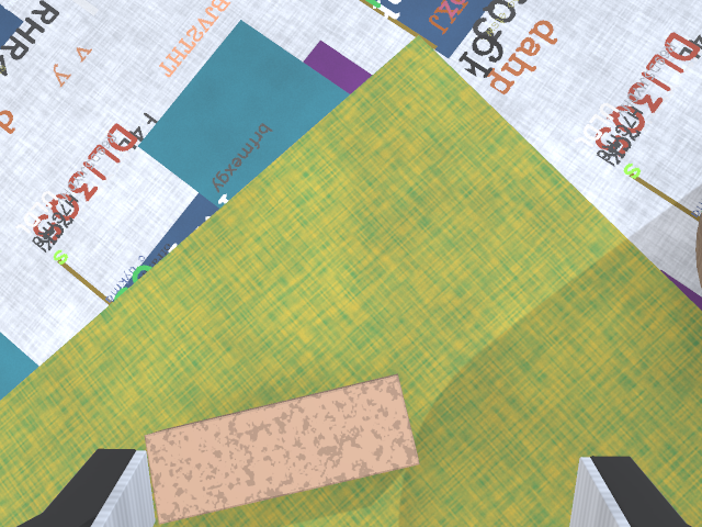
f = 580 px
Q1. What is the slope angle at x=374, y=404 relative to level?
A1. approximately 0°

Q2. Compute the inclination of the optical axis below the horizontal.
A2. approximately 80°

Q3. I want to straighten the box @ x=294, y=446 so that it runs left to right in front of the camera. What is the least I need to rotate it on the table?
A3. approximately 13°

